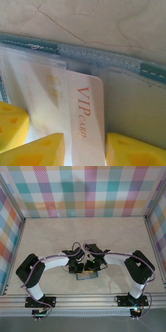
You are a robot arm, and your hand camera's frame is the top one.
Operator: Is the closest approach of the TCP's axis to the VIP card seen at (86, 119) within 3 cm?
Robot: yes
